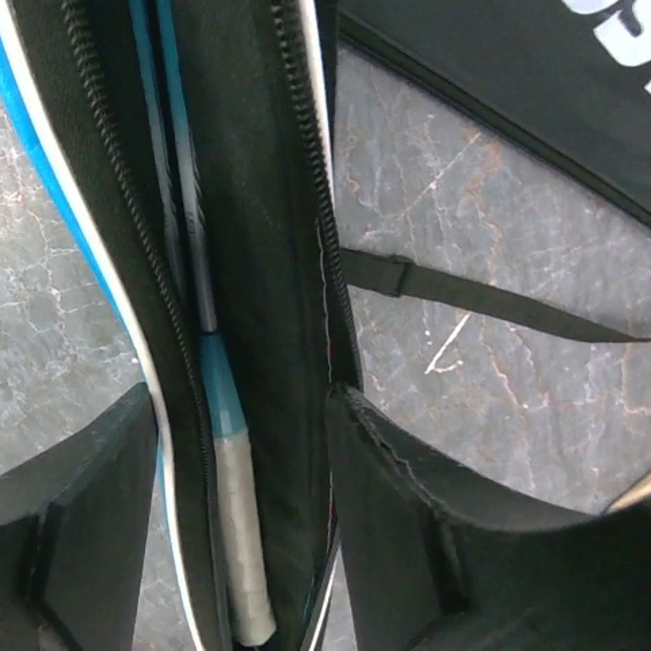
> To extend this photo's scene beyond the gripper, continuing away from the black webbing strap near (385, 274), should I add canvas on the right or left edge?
Left.
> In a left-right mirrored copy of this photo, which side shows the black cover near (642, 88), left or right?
Left.
